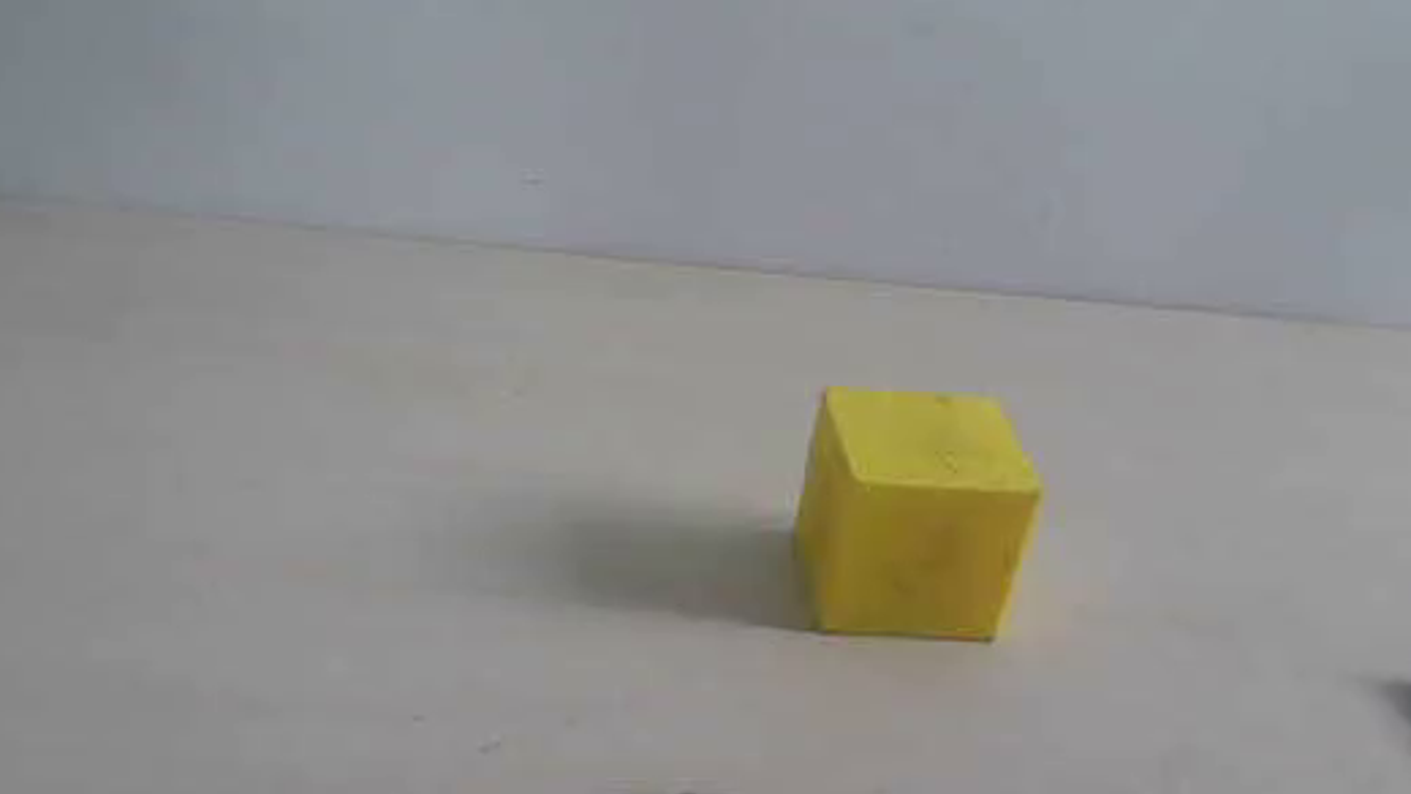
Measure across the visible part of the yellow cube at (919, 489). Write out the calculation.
True size ≈ 7.9 cm
Opposite edges: (912, 638), (925, 393)
Size in pixels = √((925 − 912)² + (638 − 393)²) = 245 px
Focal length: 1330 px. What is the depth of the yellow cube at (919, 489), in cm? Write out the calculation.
Distance = focal length × true size / size in pixels = 1330 × 7.9 / 245 = 42.9 cm
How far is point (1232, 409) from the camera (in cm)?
58.5
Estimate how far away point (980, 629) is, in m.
0.429
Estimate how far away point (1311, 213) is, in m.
0.639
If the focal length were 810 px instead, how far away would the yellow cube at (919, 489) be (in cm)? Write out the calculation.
Distance = focal length × true size / size in pixels = 810 × 7.9 / 245 = 26.1 cm
